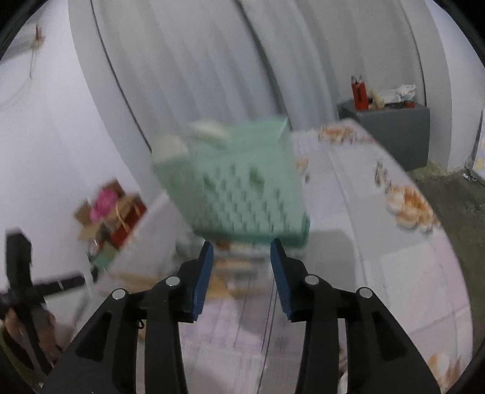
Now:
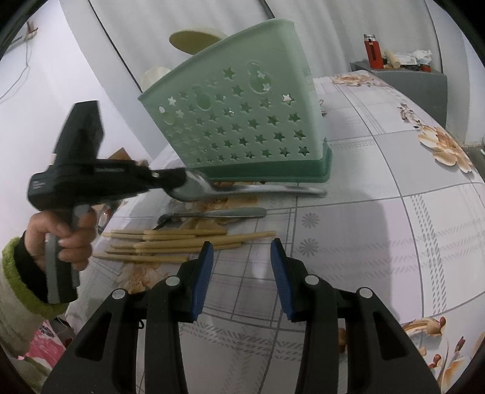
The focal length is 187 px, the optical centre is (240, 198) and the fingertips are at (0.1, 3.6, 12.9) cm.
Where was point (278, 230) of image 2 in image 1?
[266, 288]
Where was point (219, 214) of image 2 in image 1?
[219, 270]
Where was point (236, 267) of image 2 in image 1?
[233, 313]
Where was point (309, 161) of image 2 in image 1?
[290, 235]
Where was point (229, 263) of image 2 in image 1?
[227, 310]
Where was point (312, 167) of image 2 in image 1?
[292, 239]
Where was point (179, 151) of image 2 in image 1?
[182, 211]
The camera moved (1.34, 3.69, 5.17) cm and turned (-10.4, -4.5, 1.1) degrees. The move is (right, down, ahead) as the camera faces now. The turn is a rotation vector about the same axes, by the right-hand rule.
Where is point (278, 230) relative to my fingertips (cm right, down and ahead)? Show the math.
Match in image 1: (266, 288)
Lens distortion: too large to triangulate
Depth ~ 15.4 cm
Right of the camera = (x - centre x) * depth / focal length = (278 - 240) * 15.4 / 187 = 3.1 cm
Down from the camera = (y - centre y) * depth / focal length = (230 - 198) * 15.4 / 187 = 2.6 cm
Offset = (right, down, depth) - fingertips = (3.1, 2.6, 15.4) - (0.1, 3.6, 12.9) = (3.0, -1.0, 2.5) cm
Between the fingers? no
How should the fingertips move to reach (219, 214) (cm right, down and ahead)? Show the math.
Match in image 1: (219, 270)
Lens distortion: too large to triangulate
Depth ~ 19.4 cm
Right of the camera = (x - centre x) * depth / focal length = (219 - 240) * 19.4 / 187 = -2.2 cm
Down from the camera = (y - centre y) * depth / focal length = (214 - 198) * 19.4 / 187 = 1.7 cm
Offset = (right, down, depth) - fingertips = (-2.2, 1.7, 19.4) - (0.1, 3.6, 12.9) = (-2.3, -1.9, 6.5) cm
Between the fingers? no
